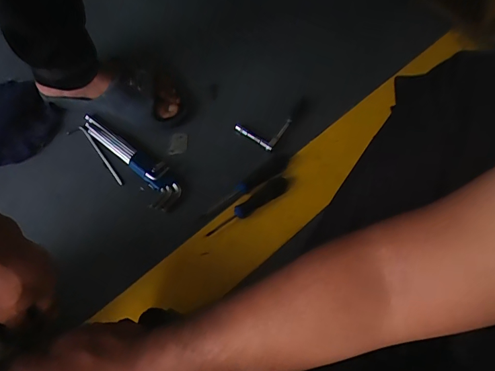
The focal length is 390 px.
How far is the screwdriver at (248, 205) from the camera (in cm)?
60.8
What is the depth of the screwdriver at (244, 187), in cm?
63.1
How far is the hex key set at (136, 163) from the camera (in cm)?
62.2
